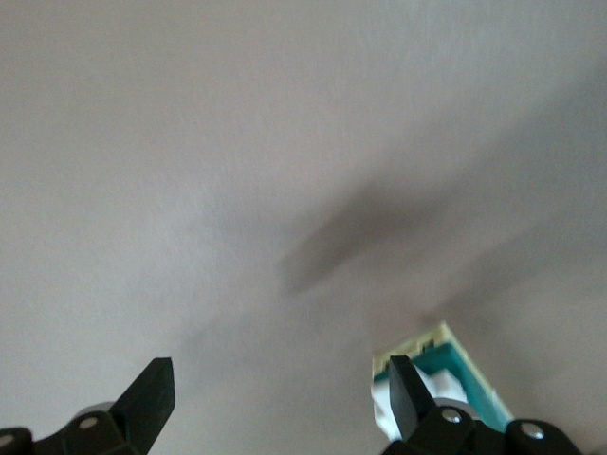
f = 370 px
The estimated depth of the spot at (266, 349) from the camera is 214 mm.
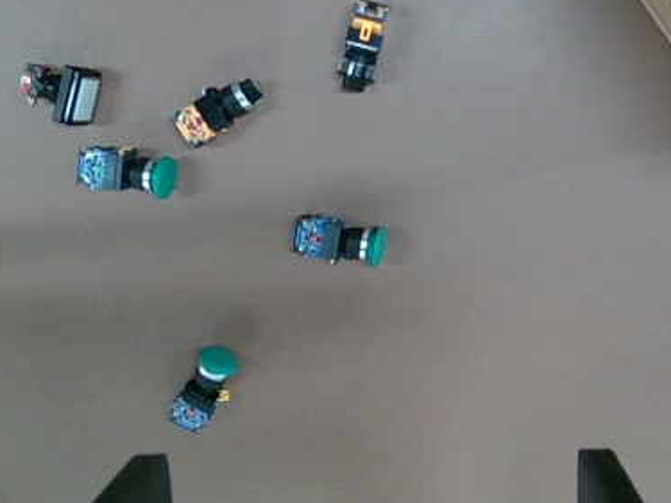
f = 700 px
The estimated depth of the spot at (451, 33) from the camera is 591 mm.
